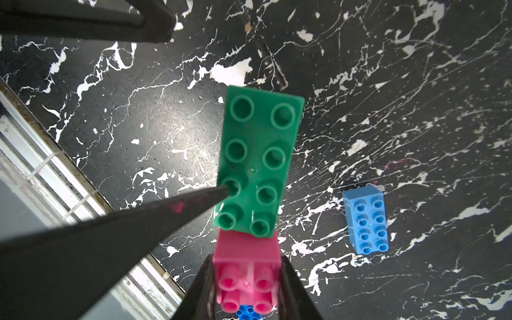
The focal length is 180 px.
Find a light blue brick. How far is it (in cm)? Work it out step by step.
Position in the image: (363, 200)
Endpoints: (361, 187), (372, 252)
Span in the image = √((372 - 361)² + (252 - 187)²) = 66 px
Physical span ≈ 6.7 cm
Depth = focal length × physical span / span in the image = 180 × 6.7 / 66 = 18.3 cm
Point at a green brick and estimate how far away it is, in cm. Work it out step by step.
Position in the image: (262, 115)
Endpoints: (236, 230), (266, 91)
Span in the image = √((266 - 236)² + (230 - 91)²) = 142 px
Physical span ≈ 6.3 cm
Depth = focal length × physical span / span in the image = 180 × 6.3 / 142 = 8.0 cm
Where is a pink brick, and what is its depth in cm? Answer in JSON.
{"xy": [246, 256], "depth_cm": 8.2}
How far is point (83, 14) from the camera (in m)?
0.08
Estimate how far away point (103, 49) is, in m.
0.18
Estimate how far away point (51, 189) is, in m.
0.24
